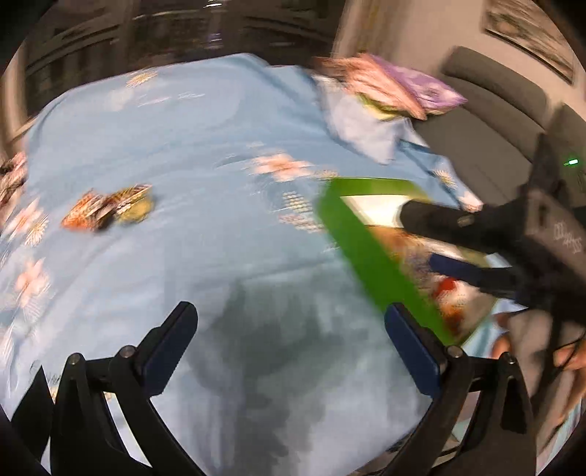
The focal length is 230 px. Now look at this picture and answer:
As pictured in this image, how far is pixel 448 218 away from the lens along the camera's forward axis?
8.8 centimetres

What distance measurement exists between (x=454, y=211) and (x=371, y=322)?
18.0 centimetres

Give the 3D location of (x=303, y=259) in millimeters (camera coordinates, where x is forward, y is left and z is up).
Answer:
(279, -12, -24)

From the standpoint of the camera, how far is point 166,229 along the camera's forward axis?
0.271 metres

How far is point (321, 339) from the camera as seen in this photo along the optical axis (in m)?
0.210

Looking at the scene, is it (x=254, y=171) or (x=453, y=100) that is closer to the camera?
(x=254, y=171)

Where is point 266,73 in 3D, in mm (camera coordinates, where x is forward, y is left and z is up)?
(492, 74, 458)

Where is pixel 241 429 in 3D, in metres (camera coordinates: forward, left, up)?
(0.135, 0.043, -0.158)

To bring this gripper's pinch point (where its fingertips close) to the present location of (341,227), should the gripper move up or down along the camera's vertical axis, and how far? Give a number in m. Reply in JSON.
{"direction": "up", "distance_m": 0.051}

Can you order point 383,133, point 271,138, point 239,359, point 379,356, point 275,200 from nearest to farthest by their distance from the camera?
1. point 239,359
2. point 379,356
3. point 275,200
4. point 271,138
5. point 383,133

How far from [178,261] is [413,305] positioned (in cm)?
26.1

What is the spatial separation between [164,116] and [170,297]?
17.68 inches

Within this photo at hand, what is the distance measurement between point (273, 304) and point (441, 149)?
2.419 feet

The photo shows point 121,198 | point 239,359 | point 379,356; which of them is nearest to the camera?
point 239,359

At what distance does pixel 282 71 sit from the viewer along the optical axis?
0.508m

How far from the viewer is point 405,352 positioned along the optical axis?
3.27 inches

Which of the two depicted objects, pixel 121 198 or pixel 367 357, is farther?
pixel 121 198

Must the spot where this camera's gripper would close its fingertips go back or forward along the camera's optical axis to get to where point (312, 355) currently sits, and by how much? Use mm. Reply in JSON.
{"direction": "forward", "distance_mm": 66}

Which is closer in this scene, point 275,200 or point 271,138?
point 275,200

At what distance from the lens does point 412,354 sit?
77 millimetres

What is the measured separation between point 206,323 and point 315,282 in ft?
0.429

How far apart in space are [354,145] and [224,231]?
1.566ft

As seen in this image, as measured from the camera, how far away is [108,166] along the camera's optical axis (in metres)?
0.333

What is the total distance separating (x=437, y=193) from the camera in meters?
0.524

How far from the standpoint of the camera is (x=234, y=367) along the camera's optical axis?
6.88 inches

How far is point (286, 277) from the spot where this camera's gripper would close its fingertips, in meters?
0.126

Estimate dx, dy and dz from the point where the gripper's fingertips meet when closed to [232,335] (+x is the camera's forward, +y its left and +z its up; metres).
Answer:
(0.066, 0.058, -0.057)
